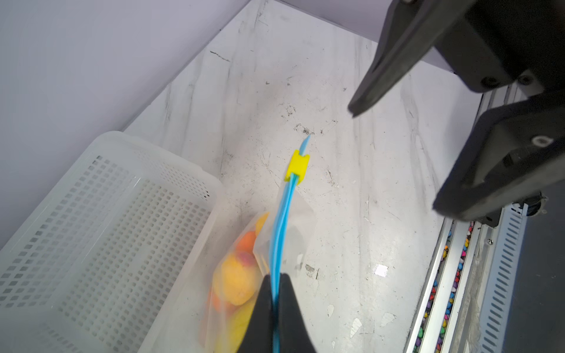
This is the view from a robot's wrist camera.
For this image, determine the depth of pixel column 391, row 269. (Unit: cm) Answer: 36.9
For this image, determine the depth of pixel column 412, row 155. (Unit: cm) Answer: 44.8
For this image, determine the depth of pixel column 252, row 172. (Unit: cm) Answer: 44.0
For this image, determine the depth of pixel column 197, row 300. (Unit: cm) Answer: 35.7
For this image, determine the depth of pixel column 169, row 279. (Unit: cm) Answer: 36.6
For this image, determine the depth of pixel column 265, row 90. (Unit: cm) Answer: 51.7
